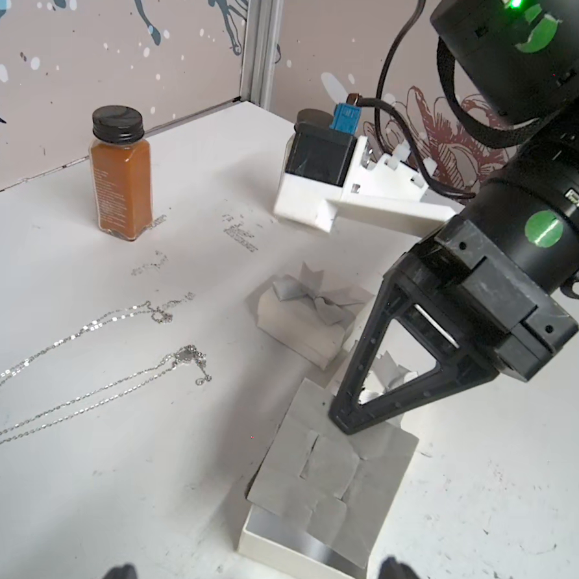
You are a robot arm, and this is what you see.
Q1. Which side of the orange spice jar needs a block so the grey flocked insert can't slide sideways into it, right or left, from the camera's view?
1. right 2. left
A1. 1

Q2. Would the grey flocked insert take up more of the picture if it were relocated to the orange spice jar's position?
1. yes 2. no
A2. 2

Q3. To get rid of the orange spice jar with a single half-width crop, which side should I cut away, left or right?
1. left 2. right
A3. 1

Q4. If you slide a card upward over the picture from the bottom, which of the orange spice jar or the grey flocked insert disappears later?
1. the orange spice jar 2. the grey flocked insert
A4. 1

